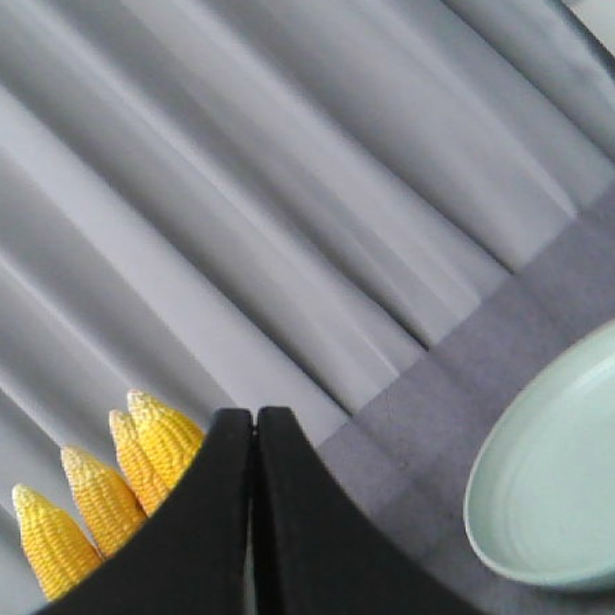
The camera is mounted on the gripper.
- Is the pale green plate to the gripper's left or to its right?
- right
- Range to the pale green plate, in millimetres?
- 382 mm
